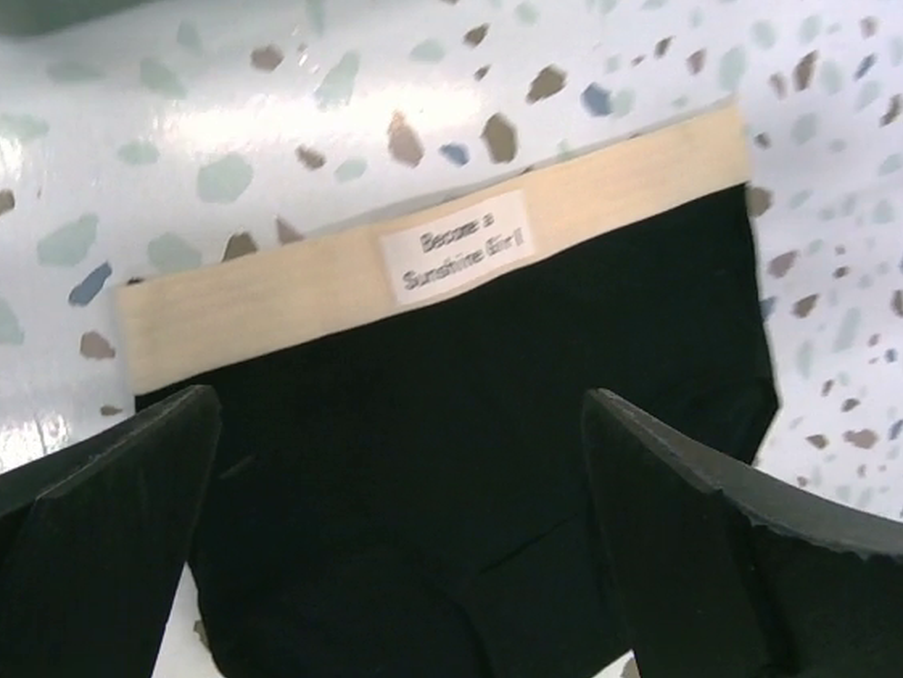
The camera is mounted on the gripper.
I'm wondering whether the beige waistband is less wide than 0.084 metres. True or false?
true

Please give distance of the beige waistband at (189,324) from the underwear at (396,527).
0.112 metres

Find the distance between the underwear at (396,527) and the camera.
0.247 metres

